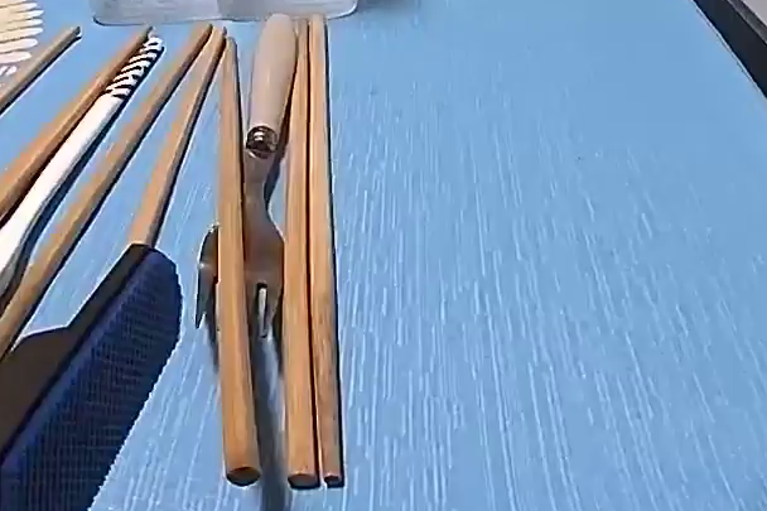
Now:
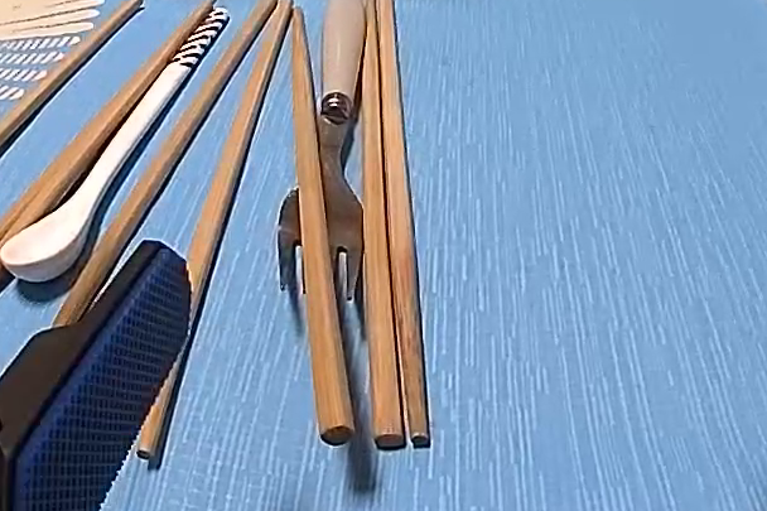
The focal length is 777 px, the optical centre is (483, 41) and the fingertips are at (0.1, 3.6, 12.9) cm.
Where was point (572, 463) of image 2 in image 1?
[486, 502]
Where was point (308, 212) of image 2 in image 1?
[227, 248]
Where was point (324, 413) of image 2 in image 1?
[232, 452]
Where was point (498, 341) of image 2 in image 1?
[416, 377]
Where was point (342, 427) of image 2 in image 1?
[247, 467]
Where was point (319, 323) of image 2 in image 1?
[231, 361]
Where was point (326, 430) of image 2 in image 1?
[231, 471]
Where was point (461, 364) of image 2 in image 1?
[378, 401]
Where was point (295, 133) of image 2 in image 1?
[220, 166]
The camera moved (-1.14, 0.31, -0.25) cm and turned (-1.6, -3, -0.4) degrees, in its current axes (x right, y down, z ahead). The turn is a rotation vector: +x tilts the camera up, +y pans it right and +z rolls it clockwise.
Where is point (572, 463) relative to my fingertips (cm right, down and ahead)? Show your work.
Match in image 1: (486, 502)
Lens distortion: too large to triangulate
Depth by eye: about 15.1 cm
Right of the camera: about 1.9 cm
Down from the camera: about 9.2 cm
From the fingertips = (right, down, depth) - fingertips = (1.9, 9.2, 15.1) - (0.1, 3.6, 12.9) = (1.8, 5.6, 2.2) cm
Between the fingers? no
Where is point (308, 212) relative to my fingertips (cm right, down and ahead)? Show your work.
Match in image 1: (227, 248)
Lens distortion: too large to triangulate
Depth by eye: about 20.4 cm
Right of the camera: about -4.8 cm
Down from the camera: about 4.7 cm
From the fingertips = (right, down, depth) - fingertips = (-4.8, 4.7, 20.4) - (0.1, 3.6, 12.9) = (-4.9, 1.1, 7.5) cm
Between the fingers? no
